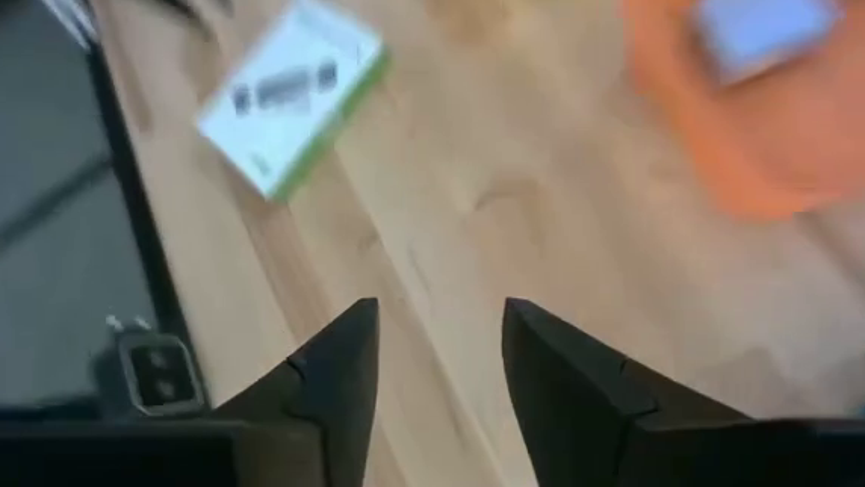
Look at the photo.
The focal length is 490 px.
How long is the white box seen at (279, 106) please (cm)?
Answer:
12.4cm
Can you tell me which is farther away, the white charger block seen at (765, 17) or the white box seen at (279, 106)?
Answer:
The white box
